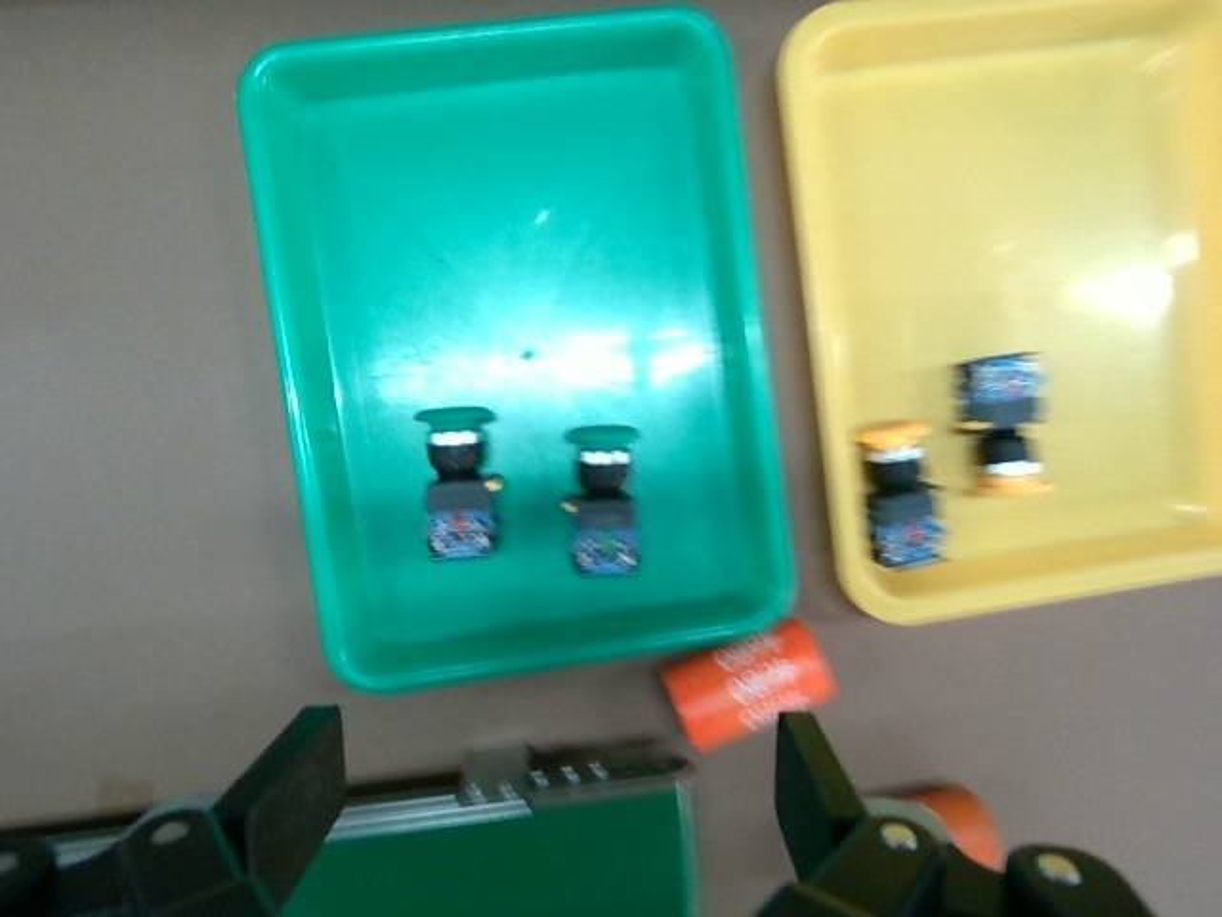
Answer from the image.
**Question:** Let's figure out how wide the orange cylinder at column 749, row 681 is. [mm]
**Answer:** ~44 millimeters

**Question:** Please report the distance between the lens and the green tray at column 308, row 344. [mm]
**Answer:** ~385 millimeters

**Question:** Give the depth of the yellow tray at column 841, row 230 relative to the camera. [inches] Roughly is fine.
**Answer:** ~16 inches

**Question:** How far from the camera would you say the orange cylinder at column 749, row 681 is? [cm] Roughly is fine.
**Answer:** ~39 centimeters

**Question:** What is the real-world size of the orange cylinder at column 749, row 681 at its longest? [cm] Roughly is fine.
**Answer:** ~8 centimeters

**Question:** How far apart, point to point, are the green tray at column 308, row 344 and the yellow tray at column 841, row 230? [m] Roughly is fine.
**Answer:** ~0.30 meters

